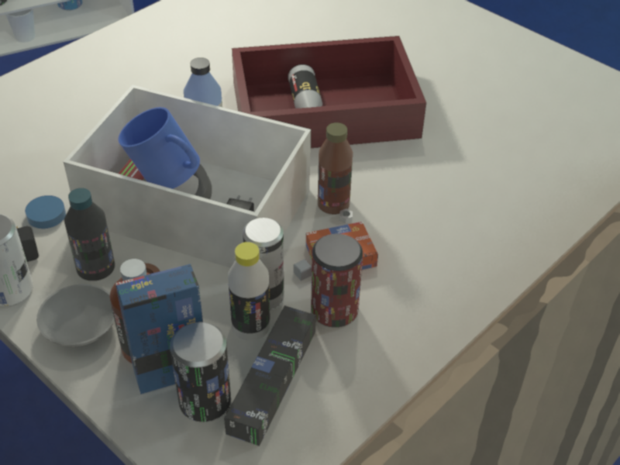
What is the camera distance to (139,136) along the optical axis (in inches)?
52.00

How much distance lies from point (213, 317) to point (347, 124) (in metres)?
0.423

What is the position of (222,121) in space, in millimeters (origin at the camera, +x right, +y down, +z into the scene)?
(-134, -171, 1382)

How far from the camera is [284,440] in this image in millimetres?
1097

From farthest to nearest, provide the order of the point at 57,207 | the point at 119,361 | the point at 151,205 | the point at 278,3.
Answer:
the point at 278,3
the point at 57,207
the point at 151,205
the point at 119,361

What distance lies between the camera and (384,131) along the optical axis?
1490 mm

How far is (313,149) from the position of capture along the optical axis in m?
1.491

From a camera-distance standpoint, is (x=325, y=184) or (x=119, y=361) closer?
(x=119, y=361)

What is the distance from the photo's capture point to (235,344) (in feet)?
3.939

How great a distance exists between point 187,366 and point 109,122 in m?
0.489

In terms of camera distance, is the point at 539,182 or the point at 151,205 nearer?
the point at 151,205

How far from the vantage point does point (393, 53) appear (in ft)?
5.262

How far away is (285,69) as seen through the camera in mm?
1599

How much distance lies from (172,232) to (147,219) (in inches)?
1.60

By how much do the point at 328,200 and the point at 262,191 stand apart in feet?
0.380

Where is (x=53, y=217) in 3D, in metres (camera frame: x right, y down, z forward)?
(-0.384, -0.023, 1.345)

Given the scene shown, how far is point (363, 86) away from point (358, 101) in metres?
0.046

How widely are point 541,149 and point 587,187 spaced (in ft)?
0.358

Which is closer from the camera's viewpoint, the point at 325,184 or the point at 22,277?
the point at 22,277

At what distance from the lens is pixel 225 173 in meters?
1.440

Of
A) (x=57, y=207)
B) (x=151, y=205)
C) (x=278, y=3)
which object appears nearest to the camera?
(x=151, y=205)

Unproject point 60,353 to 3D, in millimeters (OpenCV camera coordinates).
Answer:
(-329, 160, 1186)

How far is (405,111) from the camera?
146.9 centimetres
